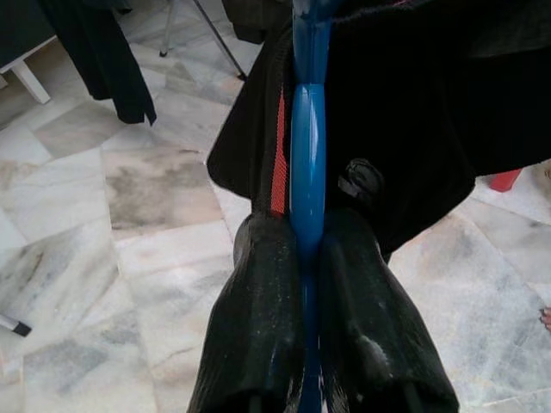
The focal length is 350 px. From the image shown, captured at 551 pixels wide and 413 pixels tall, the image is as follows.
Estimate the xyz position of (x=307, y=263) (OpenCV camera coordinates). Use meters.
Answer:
(0.007, 0.014, 0.082)

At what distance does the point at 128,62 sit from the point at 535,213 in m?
1.216

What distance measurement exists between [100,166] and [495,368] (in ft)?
3.954

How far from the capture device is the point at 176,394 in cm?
74.0

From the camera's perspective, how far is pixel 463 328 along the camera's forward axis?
812 mm

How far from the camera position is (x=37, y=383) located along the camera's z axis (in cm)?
75.8

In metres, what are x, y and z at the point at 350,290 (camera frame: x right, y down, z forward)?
(0.013, 0.016, 0.063)

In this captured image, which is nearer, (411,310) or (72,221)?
(411,310)

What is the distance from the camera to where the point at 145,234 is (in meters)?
0.963

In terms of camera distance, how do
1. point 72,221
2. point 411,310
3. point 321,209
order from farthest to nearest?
1. point 72,221
2. point 321,209
3. point 411,310

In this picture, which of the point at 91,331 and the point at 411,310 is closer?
the point at 411,310

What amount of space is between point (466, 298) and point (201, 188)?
2.558ft

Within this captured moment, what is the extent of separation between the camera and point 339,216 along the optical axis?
0.087 m

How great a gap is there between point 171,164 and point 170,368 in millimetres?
605

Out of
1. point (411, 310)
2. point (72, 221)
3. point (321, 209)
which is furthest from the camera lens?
point (72, 221)

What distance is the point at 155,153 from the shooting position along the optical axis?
113.9 centimetres

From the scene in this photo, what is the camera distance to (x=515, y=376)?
2.457 feet

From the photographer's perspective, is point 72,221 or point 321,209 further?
point 72,221

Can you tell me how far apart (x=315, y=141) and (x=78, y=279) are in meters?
0.986

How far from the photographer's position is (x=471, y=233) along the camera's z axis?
38.63 inches

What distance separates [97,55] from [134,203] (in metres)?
0.403

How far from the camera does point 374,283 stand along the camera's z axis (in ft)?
0.206

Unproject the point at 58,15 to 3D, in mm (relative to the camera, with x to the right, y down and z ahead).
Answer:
(-547, -463, 856)
